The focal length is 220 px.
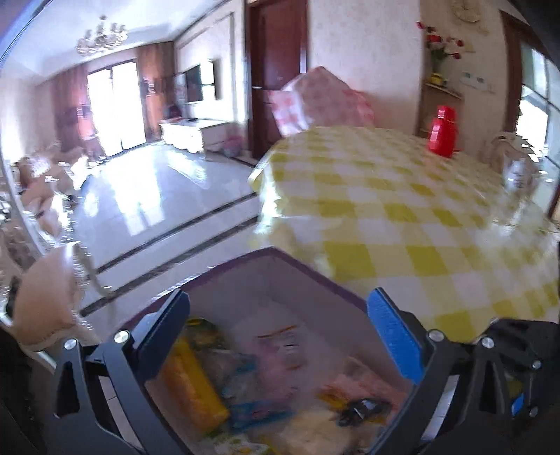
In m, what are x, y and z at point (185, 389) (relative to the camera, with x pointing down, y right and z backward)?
(0.182, -0.108, -0.180)

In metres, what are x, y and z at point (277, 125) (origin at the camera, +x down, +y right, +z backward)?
(-1.271, -0.022, -2.410)

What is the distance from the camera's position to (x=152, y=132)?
3.862m

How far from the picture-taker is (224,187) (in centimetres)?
218.1

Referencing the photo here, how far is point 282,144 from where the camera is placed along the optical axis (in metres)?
0.631

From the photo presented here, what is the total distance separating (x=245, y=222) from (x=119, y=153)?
407.6 cm

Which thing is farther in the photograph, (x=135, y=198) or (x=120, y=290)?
(x=135, y=198)

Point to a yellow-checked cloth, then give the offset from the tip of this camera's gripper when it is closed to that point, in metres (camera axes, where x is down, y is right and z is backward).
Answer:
[403,210], offset (-0.070, 0.218, -0.203)

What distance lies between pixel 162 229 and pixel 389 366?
1804mm

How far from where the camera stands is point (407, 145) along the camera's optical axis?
76.0 cm

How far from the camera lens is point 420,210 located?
33.6 cm

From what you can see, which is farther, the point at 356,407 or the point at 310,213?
the point at 310,213

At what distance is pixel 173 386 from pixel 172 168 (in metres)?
3.072

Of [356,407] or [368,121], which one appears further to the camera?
[368,121]

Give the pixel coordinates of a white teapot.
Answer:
(518, 172)

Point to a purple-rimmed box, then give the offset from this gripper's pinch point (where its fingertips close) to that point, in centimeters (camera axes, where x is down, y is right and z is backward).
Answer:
[280, 257], offset (0.2, 0.2, -15.4)

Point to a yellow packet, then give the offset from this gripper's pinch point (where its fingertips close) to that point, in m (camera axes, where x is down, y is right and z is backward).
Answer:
(194, 389), offset (0.145, -0.095, -0.051)

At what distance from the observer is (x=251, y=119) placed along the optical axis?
251.2cm

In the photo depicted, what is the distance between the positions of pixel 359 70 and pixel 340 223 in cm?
164.6

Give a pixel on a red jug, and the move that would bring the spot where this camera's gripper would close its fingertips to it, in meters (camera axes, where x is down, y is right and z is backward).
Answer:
(443, 131), offset (-0.469, 0.723, -0.539)

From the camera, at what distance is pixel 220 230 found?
5.249 feet

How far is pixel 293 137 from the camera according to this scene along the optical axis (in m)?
0.708
